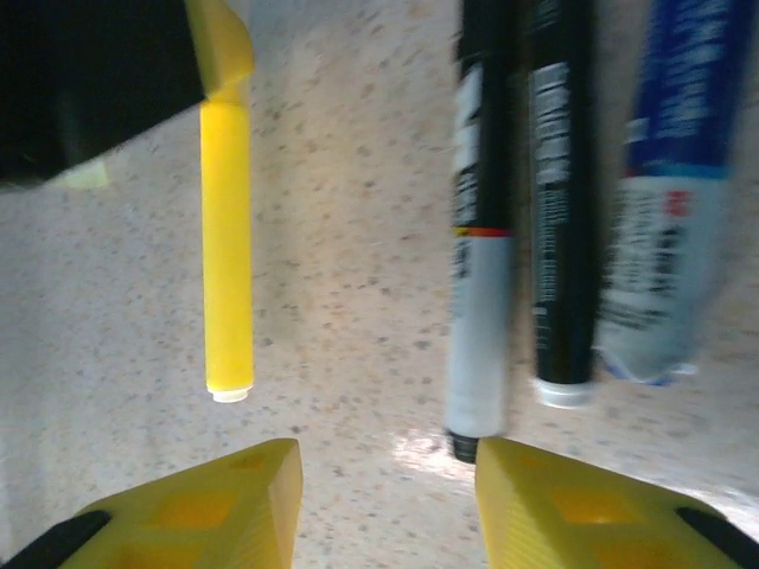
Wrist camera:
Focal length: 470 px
Prompt: Which side of the gripper, from the camera's view, would an incorrect description put the blue pen at <667, 178> on, left or right?
Response: left

Prompt: Approaching the blue pen at <667, 178> to sweep it apart from the white-and-black pen at <480, 261>: come at it from the left or right, in camera terms?
Response: left

Prompt: Subtracting the camera distance of the yellow pen at <227, 237> from that of the blue pen at <667, 178>, is the result negative or positive?
Response: negative

Prompt: Is the black pen at <560, 213>'s pixel x-coordinate less than half the image width?
Response: no

Prompt: Suppose the yellow pen at <227, 237> is pushed on its left side, camera view. Does it slide toward the black pen at <560, 213>?
Response: yes

Prompt: If a tracker's offset is estimated x minus true x (rightward positive), and it put the estimate on the white-and-black pen at <480, 261> when the truth was the yellow pen at <227, 237>, is the offset negative or positive?
Response: positive

